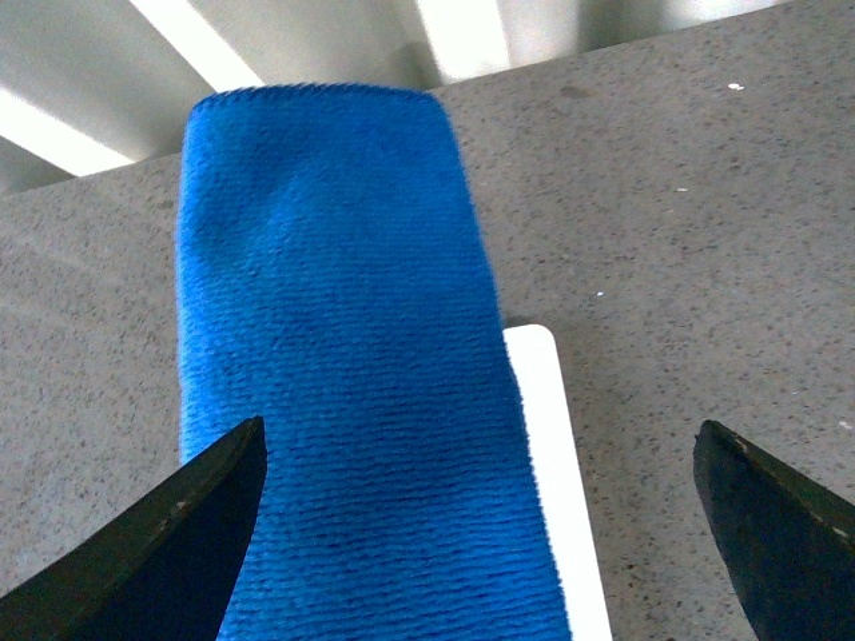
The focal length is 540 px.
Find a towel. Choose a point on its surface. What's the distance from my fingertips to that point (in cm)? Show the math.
Where the fingertips would meet: at (473, 440), depth ≈ 10.2 cm
Towel: at (339, 319), depth ≈ 14.0 cm
Forward = object depth - fingertip depth = 14.0 - 10.2 = 3.8 cm
Right of the fingertips ≈ -3.2 cm
Down from the fingertips ≈ -2.4 cm
Distance = sqrt(forward^2 + right^2 + down^2) = sqrt(3.8^2 + (-3.2)^2 + (-2.4)^2) = 5.5 cm
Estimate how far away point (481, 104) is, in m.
0.339
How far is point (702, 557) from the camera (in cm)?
24.3
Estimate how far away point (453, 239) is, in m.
0.155
